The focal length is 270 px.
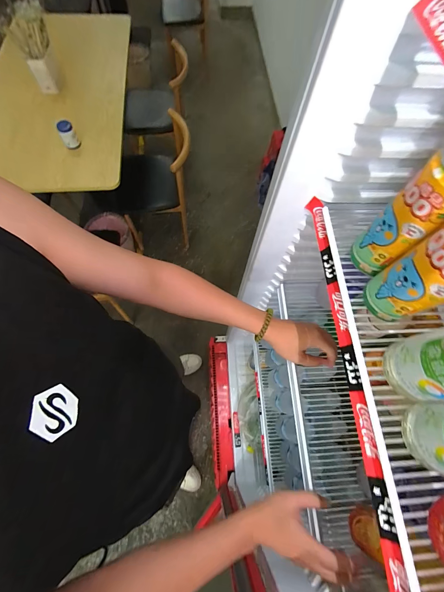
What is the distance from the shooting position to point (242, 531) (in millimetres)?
402

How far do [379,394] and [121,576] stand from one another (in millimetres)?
387

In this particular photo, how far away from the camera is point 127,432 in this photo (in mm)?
432

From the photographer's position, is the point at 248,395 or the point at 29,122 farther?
the point at 29,122

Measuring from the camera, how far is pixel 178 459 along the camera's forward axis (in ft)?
1.473

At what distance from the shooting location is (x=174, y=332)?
5.796 ft

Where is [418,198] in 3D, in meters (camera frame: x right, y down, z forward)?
(0.169, -0.084, 0.232)

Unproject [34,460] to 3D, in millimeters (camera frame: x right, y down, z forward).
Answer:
(-250, 220, 360)

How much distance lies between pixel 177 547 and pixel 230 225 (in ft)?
5.891

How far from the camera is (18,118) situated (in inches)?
46.21

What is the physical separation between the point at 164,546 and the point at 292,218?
20.04 inches

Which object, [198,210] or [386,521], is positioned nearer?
[386,521]

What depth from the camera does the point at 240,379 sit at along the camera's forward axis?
116.8 centimetres

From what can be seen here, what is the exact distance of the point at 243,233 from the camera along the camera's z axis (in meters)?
1.897

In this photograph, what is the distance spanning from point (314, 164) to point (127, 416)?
1.520 feet

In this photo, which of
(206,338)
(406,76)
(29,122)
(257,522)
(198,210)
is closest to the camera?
(406,76)

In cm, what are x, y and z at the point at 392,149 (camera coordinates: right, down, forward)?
(18.2, -15.6, 28.7)

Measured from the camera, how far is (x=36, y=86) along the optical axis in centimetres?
111.9

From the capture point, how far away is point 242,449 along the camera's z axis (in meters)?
1.057

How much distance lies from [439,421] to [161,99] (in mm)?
2040

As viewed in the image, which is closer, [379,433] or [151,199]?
[379,433]

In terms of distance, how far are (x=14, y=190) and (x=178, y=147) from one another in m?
1.293

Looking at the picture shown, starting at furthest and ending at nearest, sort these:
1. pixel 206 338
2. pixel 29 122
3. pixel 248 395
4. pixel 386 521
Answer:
pixel 206 338 → pixel 29 122 → pixel 248 395 → pixel 386 521
